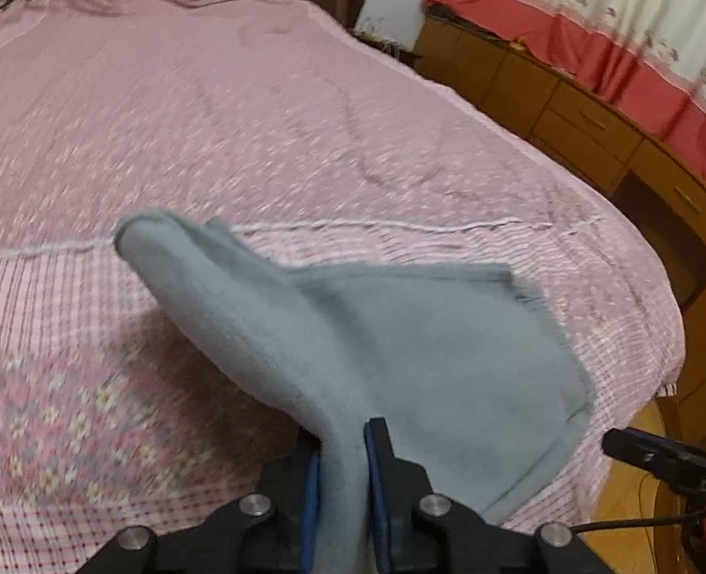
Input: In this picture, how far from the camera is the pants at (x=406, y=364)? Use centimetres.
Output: roughly 22.0 centimetres
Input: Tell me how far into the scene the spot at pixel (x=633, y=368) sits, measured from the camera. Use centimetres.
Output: roughly 40.2 centimetres
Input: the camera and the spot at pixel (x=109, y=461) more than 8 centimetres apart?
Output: yes
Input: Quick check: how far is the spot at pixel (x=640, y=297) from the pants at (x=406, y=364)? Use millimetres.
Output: roughly 484 millimetres
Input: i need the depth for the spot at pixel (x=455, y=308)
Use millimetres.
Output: roughly 260 millimetres
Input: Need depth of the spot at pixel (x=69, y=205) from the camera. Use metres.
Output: roughly 0.239 metres
